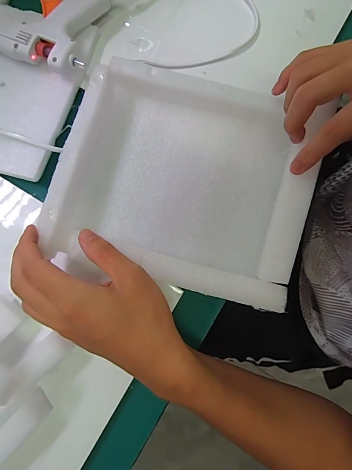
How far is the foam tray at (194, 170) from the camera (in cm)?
27.5
